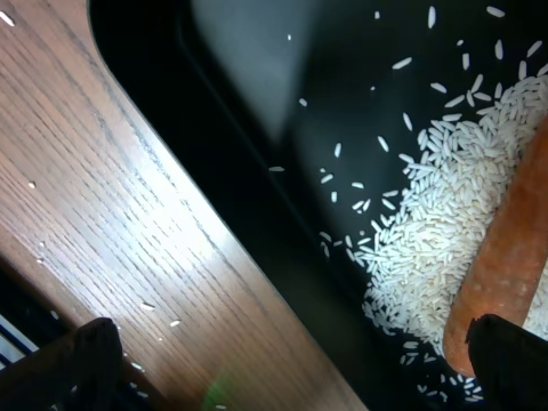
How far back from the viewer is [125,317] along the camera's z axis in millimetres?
218

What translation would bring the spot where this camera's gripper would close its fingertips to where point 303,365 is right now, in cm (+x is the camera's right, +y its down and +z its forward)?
(1.3, 5.9, 11.8)

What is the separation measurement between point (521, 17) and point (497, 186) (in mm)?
61

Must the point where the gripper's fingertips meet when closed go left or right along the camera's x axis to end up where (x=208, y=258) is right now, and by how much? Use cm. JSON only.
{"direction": "left", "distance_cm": 3.7}

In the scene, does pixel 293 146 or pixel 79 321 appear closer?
pixel 293 146

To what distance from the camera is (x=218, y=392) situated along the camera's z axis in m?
0.234

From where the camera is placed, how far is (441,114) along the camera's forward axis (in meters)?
0.139

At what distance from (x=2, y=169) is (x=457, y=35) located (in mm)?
210

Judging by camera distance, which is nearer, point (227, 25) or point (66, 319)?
point (227, 25)

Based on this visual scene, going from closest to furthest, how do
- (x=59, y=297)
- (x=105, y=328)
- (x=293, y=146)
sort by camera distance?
(x=105, y=328) < (x=293, y=146) < (x=59, y=297)

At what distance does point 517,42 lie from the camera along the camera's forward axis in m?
0.124

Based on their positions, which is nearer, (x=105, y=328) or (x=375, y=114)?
(x=105, y=328)

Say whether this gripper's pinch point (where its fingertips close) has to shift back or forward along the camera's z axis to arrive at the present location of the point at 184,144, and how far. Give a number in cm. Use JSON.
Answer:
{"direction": "forward", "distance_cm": 3.1}

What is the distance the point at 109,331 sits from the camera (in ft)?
0.307

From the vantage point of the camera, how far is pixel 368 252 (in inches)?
6.69

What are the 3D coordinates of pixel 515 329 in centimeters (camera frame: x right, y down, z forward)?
(5.4, 2.8, 7.9)

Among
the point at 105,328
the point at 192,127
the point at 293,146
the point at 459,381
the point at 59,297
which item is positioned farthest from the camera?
the point at 59,297

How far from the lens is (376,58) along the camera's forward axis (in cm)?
13.4

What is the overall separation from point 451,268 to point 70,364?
149mm

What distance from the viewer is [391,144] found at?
0.147 meters

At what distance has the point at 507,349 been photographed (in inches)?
2.96

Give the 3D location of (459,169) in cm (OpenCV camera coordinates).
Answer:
(7.5, -1.4, 14.5)

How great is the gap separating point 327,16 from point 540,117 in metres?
0.087

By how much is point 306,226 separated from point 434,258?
0.195ft

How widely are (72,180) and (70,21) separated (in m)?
0.071

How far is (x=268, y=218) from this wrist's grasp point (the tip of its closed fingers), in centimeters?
6.4

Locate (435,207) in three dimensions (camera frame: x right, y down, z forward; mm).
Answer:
(69, 1, 154)
